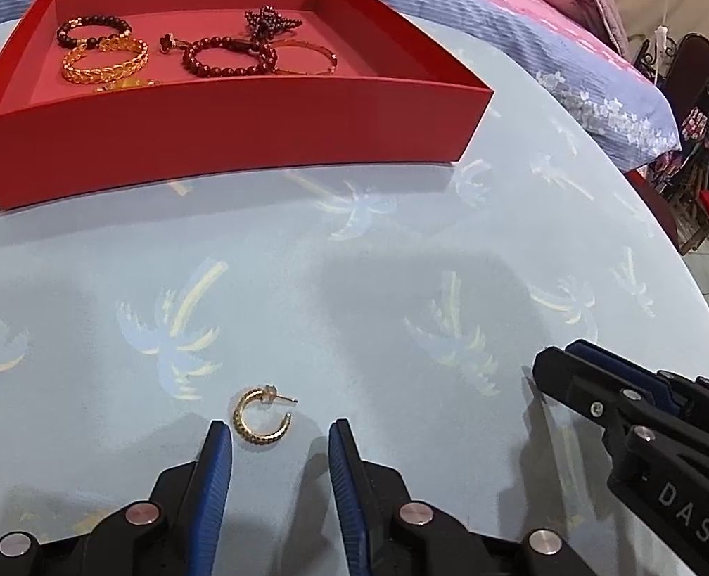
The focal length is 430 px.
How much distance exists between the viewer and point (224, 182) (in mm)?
183

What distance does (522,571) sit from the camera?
2.44 inches

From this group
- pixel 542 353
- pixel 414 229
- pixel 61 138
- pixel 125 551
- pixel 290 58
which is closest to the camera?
pixel 125 551

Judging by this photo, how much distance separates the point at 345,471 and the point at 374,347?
0.223ft

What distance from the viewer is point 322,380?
5.67 inches

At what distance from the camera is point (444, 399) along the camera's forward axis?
0.153m

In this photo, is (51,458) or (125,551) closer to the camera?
(125,551)

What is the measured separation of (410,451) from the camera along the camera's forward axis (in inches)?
5.45

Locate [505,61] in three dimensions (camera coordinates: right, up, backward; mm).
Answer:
(177, 251, -417)

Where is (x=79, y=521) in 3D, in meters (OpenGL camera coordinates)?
(-0.077, -0.068, -0.093)

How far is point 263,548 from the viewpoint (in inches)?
4.21

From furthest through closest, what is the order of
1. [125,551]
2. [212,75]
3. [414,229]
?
[212,75]
[414,229]
[125,551]

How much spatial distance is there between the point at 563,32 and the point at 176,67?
689mm

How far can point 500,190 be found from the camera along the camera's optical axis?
0.795 feet

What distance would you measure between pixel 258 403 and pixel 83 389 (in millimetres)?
58

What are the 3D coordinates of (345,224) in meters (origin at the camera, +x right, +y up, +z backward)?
(-0.004, 0.028, -0.188)

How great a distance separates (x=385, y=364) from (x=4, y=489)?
0.137 metres

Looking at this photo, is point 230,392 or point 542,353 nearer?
point 230,392

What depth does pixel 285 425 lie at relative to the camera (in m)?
0.130

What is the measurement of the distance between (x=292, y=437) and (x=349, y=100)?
5.42 inches

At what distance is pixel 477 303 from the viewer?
0.608 feet

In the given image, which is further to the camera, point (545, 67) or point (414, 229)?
point (545, 67)

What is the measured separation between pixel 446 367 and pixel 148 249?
12.3 cm
